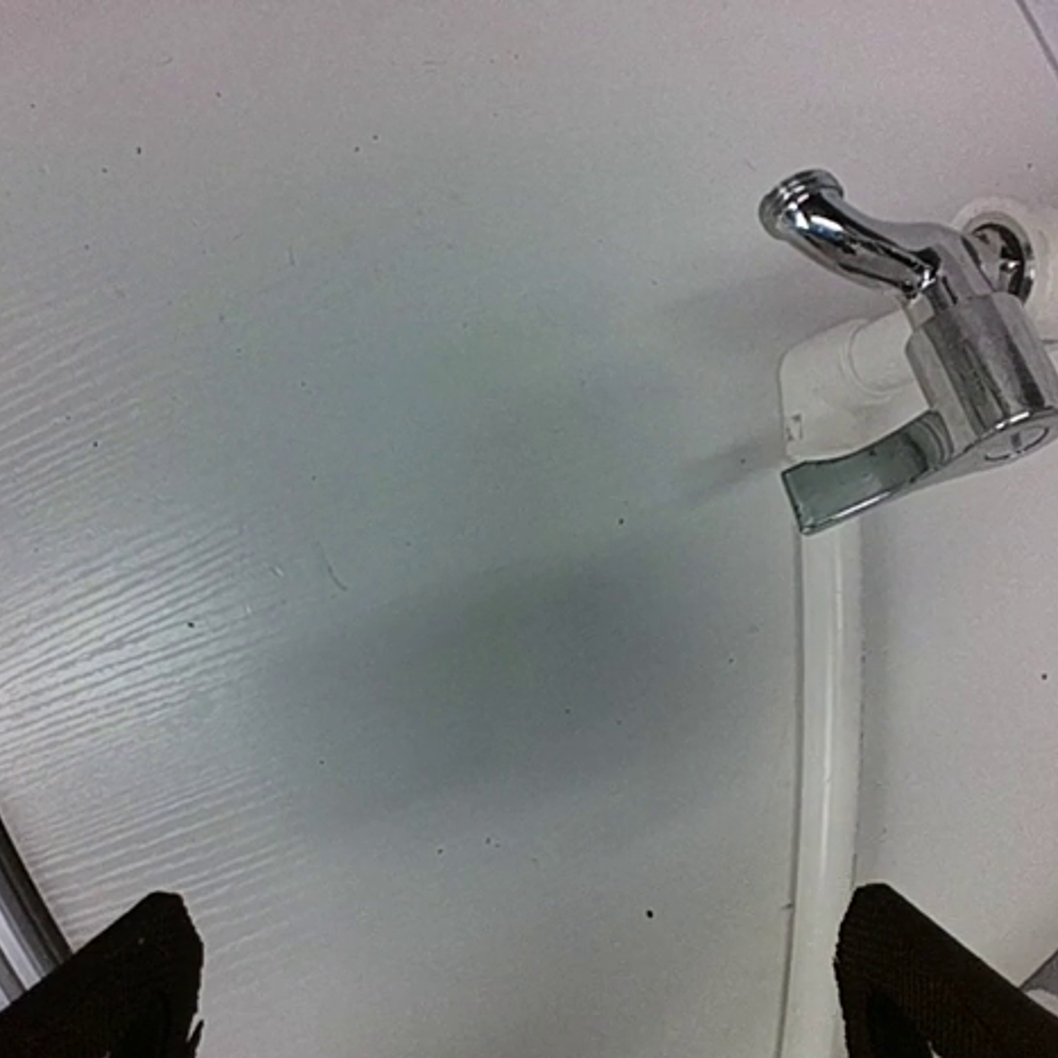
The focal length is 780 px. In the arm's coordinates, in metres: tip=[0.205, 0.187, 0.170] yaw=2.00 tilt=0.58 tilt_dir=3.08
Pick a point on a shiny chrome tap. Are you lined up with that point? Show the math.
Shiny chrome tap: at (925, 340)
Where the gripper would land: (377, 718)
Error right in the picture ≈ 0.092 m
Error up in the picture ≈ 0.094 m
Picture right, in the arm's axes = (cos(yaw), sin(yaw)) = (cos(2.00), sin(2.00)) = (-0.416, 0.909)
Picture up, in the arm's axes = (-sin(yaw), cos(yaw)) = (-0.909, -0.416)
Move = error right × picture right + error up × picture up = 0.092 × (-0.416, 0.909) + 0.094 × (-0.909, -0.416) = (-0.124, 0.045) m
New position = tip + move = (0.205, 0.187) + (-0.124, 0.045) = (0.081, 0.232) m
Distance to move = √((-0.124)² + 0.045²) = 0.132 m
Lined up (within 0.02 m)? 0.132 ≥ 0.02, so no
